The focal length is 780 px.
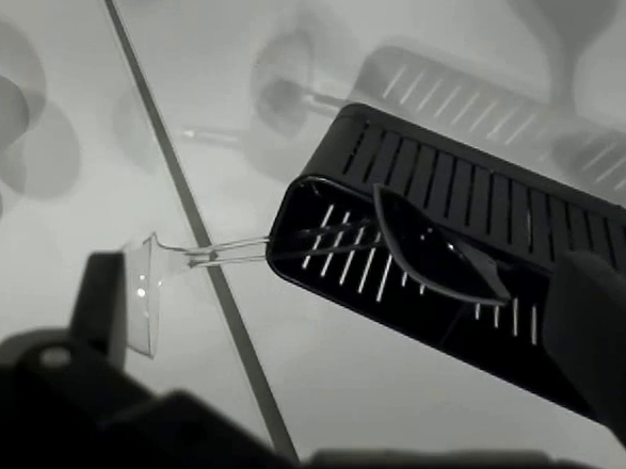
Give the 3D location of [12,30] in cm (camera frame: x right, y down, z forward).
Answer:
(-20.3, -13.8, 50.0)

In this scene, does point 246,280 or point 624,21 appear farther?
point 246,280

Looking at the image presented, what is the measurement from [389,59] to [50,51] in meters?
0.225

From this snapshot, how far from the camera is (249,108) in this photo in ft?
1.583

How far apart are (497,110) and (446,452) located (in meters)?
0.258

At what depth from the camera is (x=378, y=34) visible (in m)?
0.442

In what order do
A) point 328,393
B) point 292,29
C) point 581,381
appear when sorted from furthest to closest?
point 328,393 > point 292,29 > point 581,381

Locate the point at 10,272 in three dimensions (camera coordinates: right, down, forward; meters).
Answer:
(-0.244, 0.032, 0.606)

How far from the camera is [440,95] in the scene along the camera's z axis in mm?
450

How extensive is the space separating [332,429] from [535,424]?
14.0 cm

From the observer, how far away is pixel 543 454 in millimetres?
558

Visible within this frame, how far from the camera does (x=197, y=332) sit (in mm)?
585

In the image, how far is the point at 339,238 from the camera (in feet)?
1.229

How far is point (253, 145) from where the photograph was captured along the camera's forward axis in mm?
494

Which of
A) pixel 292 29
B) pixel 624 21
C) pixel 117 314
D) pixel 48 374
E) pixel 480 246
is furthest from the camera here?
pixel 292 29

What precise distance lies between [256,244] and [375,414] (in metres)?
0.153

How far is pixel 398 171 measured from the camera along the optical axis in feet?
1.292

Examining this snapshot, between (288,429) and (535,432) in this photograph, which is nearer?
(535,432)

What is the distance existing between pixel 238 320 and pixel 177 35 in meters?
0.212

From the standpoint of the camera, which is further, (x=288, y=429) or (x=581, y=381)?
(x=288, y=429)

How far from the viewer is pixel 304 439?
0.611m

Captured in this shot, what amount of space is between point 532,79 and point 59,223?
0.341 m

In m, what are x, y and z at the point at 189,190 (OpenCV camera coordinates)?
(-0.084, -0.030, 0.524)
